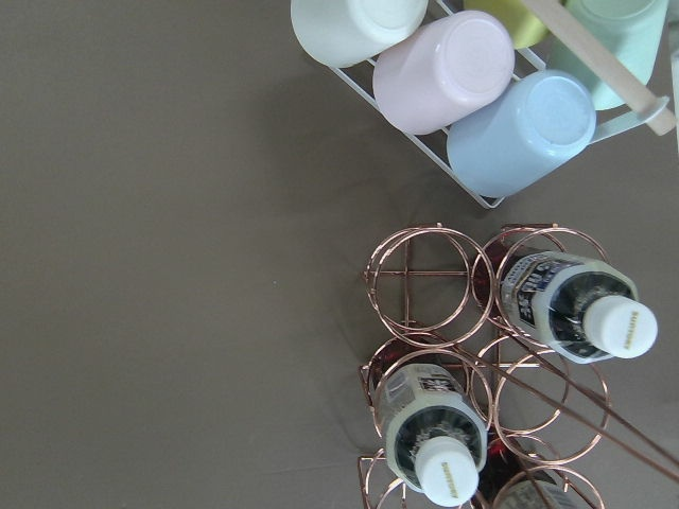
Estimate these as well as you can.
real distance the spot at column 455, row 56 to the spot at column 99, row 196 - 326 mm
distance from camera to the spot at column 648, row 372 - 480 mm
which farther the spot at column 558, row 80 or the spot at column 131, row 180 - the spot at column 131, row 180
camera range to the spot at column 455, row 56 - 309 mm
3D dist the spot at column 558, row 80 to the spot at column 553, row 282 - 130 mm
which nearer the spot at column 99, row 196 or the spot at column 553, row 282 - the spot at column 553, row 282
